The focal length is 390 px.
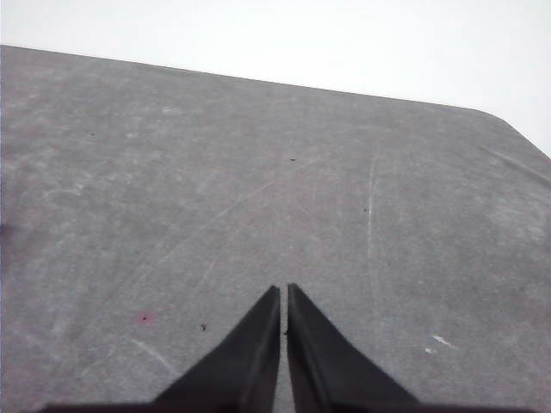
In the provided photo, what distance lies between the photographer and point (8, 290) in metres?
0.250

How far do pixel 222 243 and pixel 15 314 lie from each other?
0.142 metres

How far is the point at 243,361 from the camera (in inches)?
3.12

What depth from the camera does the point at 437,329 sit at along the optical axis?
0.271m

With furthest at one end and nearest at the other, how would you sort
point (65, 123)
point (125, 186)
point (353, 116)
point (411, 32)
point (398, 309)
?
point (411, 32)
point (353, 116)
point (65, 123)
point (125, 186)
point (398, 309)

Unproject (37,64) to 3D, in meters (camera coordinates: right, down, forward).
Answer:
(-0.380, -0.218, 0.605)

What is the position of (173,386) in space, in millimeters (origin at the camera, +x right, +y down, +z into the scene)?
(-20, 33, 71)

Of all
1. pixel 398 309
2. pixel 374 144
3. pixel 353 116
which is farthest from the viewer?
pixel 353 116

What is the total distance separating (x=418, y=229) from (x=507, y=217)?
0.376 feet

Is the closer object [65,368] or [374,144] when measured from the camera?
[65,368]

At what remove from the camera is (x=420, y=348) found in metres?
0.256

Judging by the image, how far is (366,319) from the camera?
10.61 inches

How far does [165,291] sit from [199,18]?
1.731 feet

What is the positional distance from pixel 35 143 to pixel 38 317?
0.797 feet

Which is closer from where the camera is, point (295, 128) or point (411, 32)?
point (295, 128)

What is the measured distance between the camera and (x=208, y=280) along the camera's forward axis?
0.917 ft

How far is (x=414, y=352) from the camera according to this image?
0.253 m

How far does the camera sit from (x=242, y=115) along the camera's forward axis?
0.548m

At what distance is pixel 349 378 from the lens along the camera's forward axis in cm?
7.3

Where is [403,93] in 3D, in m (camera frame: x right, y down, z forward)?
(0.216, -0.201, 0.700)

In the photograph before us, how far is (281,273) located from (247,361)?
0.219m

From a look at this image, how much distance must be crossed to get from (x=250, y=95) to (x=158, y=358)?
0.478m

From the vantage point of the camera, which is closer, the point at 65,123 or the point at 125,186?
the point at 125,186
